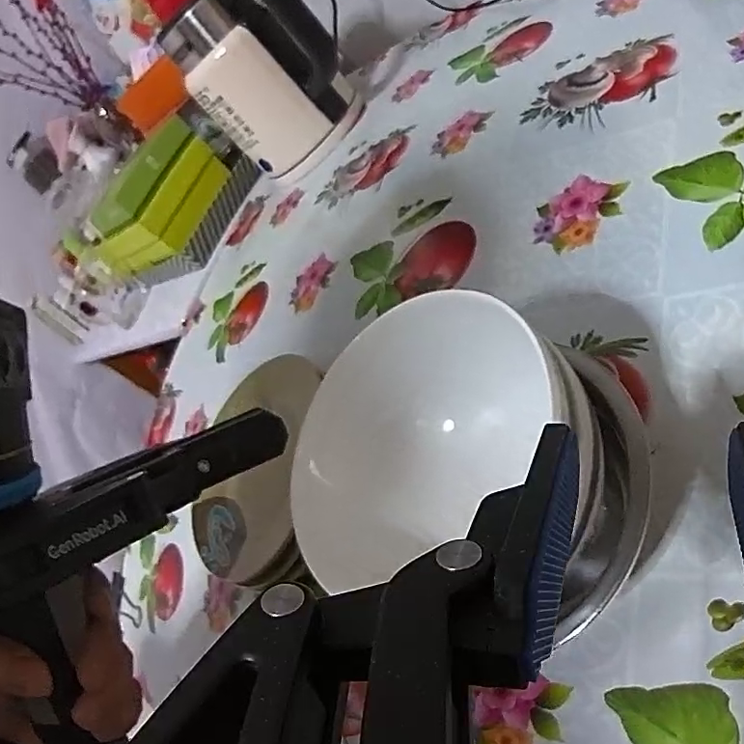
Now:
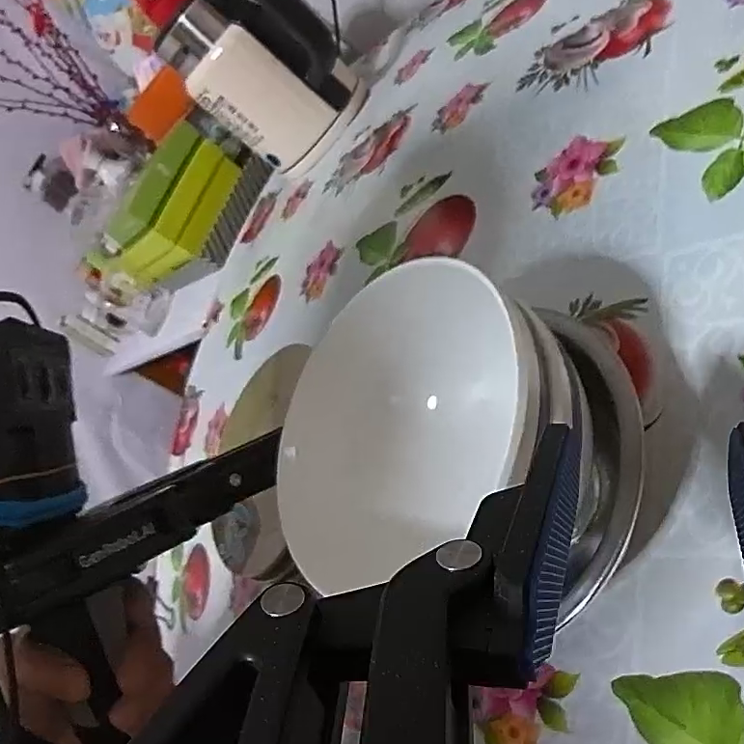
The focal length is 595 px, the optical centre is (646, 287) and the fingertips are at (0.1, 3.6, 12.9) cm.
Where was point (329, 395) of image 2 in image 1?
[346, 412]
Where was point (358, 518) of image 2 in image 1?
[372, 532]
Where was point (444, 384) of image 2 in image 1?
[458, 408]
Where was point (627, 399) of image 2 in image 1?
[635, 430]
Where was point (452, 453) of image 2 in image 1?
[464, 475]
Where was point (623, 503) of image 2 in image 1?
[631, 527]
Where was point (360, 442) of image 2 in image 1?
[374, 459]
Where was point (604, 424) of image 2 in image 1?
[615, 460]
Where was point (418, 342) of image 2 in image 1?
[435, 367]
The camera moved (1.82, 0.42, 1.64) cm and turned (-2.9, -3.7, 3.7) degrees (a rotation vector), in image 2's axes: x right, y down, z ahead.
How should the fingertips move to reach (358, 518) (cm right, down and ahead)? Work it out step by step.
In image 1: (372, 532)
Lens distortion: significant, but it mostly cancels in the depth
Without the rotation = (372, 532) rotated by (2.9, 3.7, -3.7) degrees = (437, 507)
Shift in x = 437 − 358 = 79 px
Pixels from centre = 437 − 646 = -209 px
Depth = (focal length × move right − pixels from centre × move ahead) / shift = (595 × 1.82 − (-209) × 1.64) / 79 = (1082.9 − (-342.76)) / 79 = 1425.66 / 79 = 18.0 cm
Right of the camera ≈ -10.1 cm
Down from the camera ≈ 8.1 cm
From the fingertips = (right, down, depth) − fingertips = (-10.1, 8.1, 18.0) − (0.1, 3.6, 12.9) = (-10.2, 4.5, 5.1) cm
Between the fingers? no
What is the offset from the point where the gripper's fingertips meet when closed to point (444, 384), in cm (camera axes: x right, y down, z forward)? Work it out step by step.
In image 1: (458, 408)
Lens distortion: small
Without the rotation = (458, 408) rotated by (2.9, 3.7, -3.7) degrees = (508, 385)
Shift in x = 508 − 444 = 64 px
Pixels from centre = 508 − 646 = -138 px
Depth = (focal length × move right − pixels from centre × move ahead) / shift = (595 × 1.82 − (-138) × 1.64) / 64 = (1082.9 − (-226.32)) / 64 = 1309.22 / 64 = 20.5 cm
Right of the camera ≈ -7.3 cm
Down from the camera ≈ 3.5 cm
From the fingertips = (right, down, depth) − fingertips = (-7.3, 3.5, 20.5) − (0.1, 3.6, 12.9) = (-7.4, -0.1, 7.6) cm
Between the fingers? no
